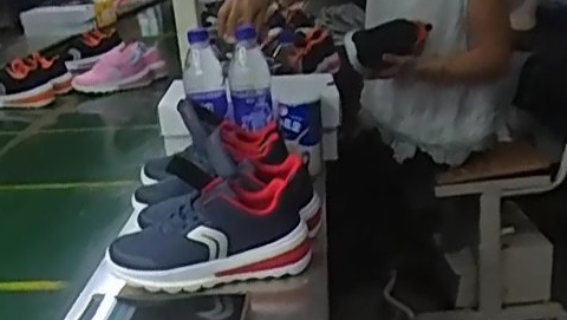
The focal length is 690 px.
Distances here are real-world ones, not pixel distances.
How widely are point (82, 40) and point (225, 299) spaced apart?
5.531 ft

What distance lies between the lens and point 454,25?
1.439 meters

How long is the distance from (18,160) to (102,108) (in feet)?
0.862

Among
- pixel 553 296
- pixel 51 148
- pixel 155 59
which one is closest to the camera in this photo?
pixel 51 148

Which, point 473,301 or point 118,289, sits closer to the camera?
point 118,289

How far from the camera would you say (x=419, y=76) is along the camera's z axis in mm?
1512

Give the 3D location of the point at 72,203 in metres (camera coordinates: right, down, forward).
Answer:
(-0.337, 0.070, 1.101)

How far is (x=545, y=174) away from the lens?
222.7cm

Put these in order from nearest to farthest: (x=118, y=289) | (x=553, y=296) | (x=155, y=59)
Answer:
(x=118, y=289), (x=155, y=59), (x=553, y=296)

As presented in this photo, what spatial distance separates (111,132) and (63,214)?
1.500 ft

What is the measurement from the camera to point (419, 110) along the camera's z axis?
1645 millimetres

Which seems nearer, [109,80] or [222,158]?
[222,158]

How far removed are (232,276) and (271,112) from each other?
0.362m

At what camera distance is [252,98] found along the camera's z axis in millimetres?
1013

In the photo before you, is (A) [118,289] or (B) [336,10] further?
(B) [336,10]

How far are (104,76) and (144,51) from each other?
0.445ft

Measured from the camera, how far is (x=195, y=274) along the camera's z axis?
73.3 cm

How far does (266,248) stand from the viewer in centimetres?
72.7

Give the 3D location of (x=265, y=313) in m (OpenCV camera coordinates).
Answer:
(-0.019, 0.157, 0.708)

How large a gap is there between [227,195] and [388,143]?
1.148 m

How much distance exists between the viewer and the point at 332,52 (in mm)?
1726

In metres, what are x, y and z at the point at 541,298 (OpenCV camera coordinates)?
(0.794, 0.425, 2.147)

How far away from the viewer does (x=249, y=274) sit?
2.436ft
